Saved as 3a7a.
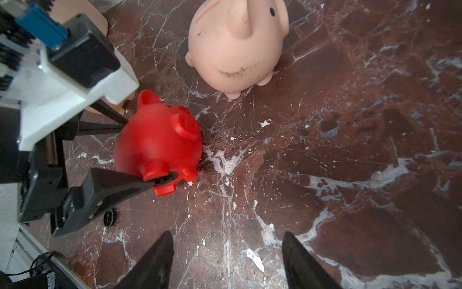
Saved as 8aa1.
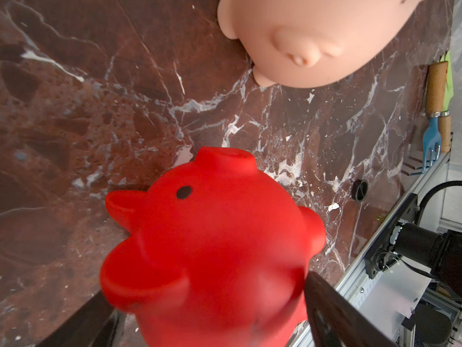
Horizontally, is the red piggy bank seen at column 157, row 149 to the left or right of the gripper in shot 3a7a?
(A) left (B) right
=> (A)
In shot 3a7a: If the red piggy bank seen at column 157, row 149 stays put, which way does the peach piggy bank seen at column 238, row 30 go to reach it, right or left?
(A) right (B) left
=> (B)
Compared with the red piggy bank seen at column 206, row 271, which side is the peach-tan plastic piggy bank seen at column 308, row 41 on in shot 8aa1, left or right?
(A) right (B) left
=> (A)
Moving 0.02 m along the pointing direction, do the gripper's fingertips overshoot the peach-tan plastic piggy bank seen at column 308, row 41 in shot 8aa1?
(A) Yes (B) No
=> (B)
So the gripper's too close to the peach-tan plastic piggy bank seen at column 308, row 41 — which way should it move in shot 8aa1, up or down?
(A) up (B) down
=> (B)
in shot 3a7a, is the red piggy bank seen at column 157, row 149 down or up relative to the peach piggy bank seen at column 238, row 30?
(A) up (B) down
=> (B)
